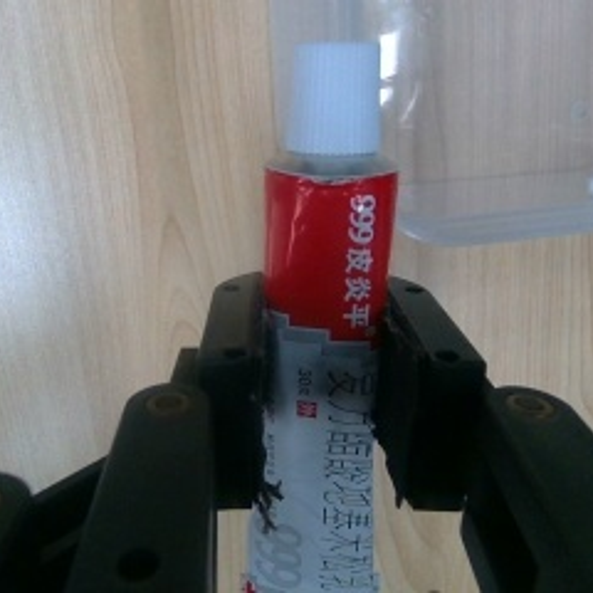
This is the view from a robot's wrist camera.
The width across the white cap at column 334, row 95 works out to 1.3 centimetres.
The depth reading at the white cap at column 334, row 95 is 8.3 centimetres.
